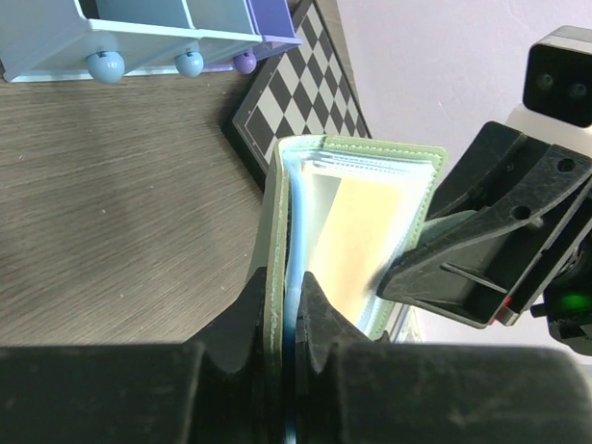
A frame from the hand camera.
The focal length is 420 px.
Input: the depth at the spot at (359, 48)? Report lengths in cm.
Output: 73.6 centimetres
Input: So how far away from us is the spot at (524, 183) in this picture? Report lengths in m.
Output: 0.206 metres
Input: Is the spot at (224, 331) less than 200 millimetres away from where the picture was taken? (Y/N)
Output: Y
